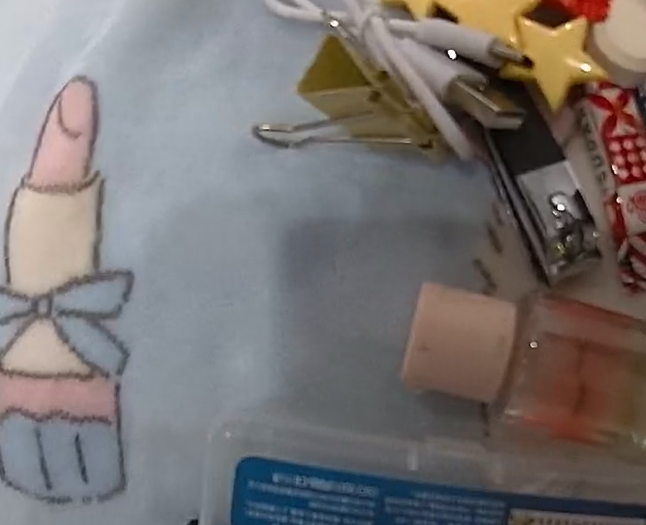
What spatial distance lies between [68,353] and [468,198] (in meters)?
0.10

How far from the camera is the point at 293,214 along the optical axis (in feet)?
0.38

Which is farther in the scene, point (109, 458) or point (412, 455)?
point (109, 458)

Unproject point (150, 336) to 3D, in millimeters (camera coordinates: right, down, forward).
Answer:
(-38, 15, 113)

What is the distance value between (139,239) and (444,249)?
0.219ft

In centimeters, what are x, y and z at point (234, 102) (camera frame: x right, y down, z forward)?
(-2.1, -3.7, 11.9)

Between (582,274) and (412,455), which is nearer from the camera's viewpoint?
(412,455)

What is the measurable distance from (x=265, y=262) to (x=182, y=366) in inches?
1.11

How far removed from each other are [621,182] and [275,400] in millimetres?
91

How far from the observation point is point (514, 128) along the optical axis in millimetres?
106

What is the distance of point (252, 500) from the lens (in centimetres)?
8.0

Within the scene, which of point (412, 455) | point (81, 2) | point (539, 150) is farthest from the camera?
point (81, 2)

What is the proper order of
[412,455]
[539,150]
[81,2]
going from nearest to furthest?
[412,455], [539,150], [81,2]

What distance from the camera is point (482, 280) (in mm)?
112

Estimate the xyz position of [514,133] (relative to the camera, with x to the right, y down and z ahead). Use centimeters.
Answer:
(3.9, -2.8, 10.6)

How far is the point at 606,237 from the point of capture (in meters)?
0.11

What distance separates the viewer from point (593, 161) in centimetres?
11.3

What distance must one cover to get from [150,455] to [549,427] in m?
0.09

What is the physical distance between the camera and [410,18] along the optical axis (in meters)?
0.12

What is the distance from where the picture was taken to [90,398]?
11.1 cm

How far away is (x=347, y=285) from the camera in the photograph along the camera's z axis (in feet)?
0.37

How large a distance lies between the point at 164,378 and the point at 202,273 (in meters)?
0.02

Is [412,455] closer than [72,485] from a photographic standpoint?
Yes
